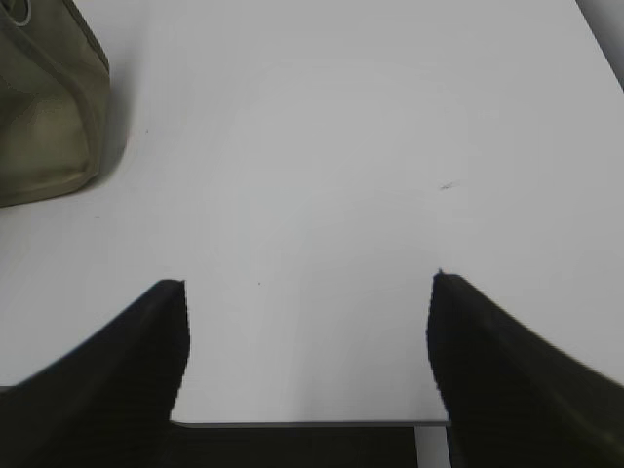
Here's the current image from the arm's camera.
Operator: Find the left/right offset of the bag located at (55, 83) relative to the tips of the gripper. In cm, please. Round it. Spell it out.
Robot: Left by nineteen centimetres
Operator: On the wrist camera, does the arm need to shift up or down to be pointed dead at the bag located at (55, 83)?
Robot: Up
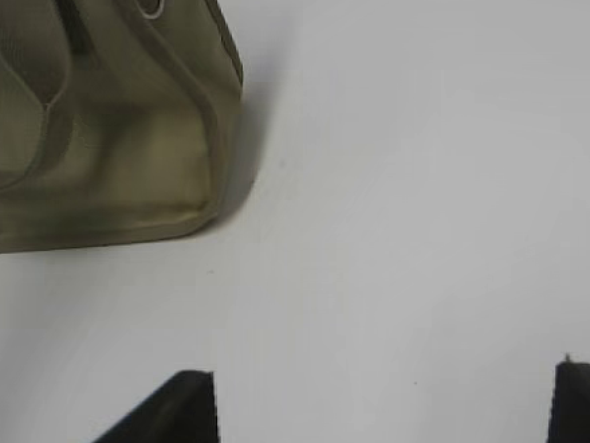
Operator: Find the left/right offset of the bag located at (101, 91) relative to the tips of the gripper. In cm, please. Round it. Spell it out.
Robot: Left by fifteen centimetres
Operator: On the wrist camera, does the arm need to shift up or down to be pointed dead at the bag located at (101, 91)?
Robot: Up
